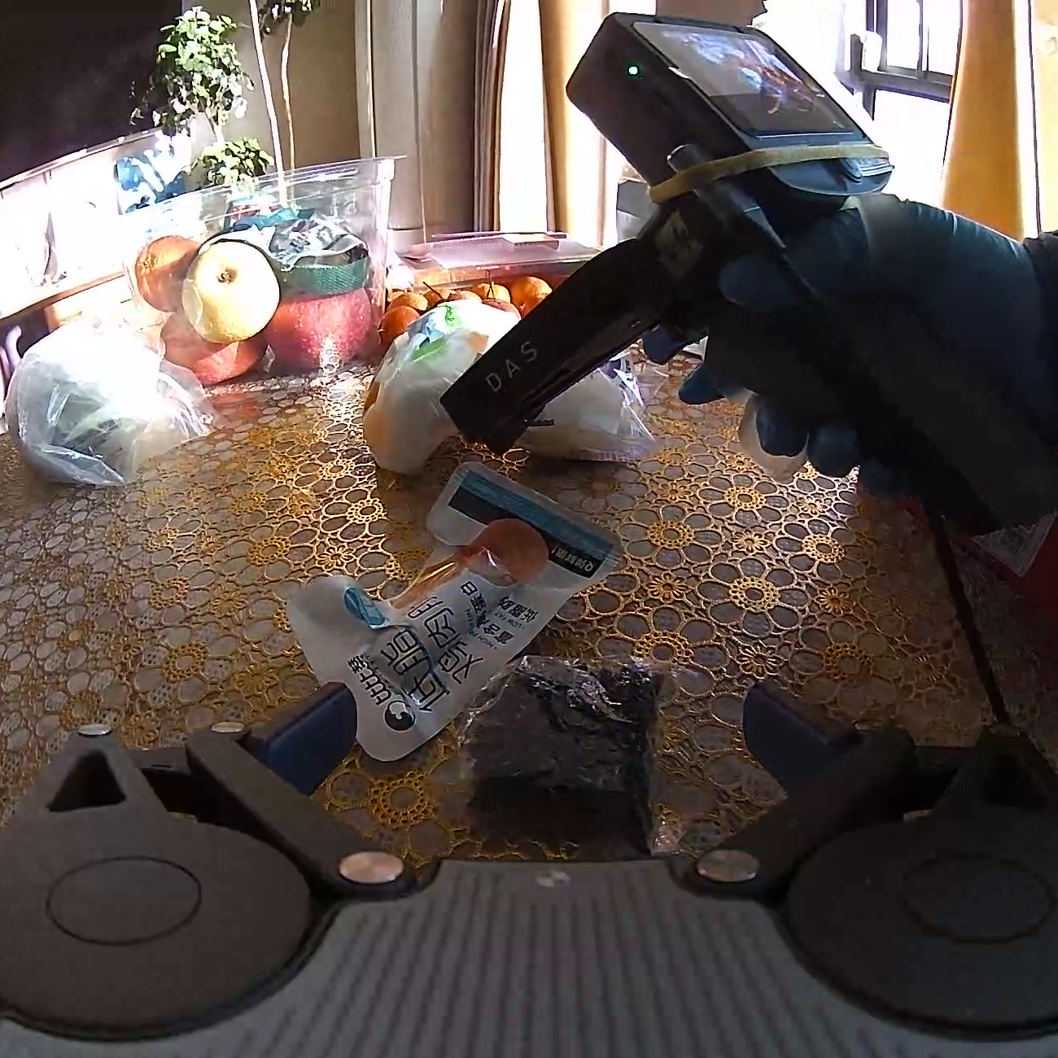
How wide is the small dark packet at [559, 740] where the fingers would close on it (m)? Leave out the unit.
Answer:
0.051
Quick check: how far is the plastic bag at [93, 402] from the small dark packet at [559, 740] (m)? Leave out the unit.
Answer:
0.317
